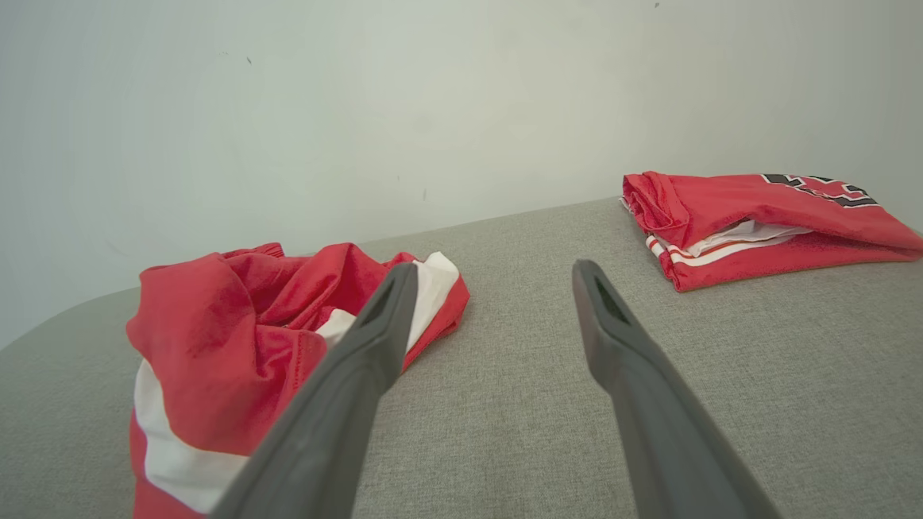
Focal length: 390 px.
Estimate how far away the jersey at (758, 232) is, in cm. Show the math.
Real size ≈ 20.3 cm
Edges: (642, 230), (921, 237)
Size in the image = sqrt((921 - 642)^2 + (237 - 230)^2) = 279 px
Distance = focal length * real size / size in the image = 390 * 20.3 / 279 = 28.4 cm
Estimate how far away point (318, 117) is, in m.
0.575
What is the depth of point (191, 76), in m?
0.549
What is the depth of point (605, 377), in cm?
8.4
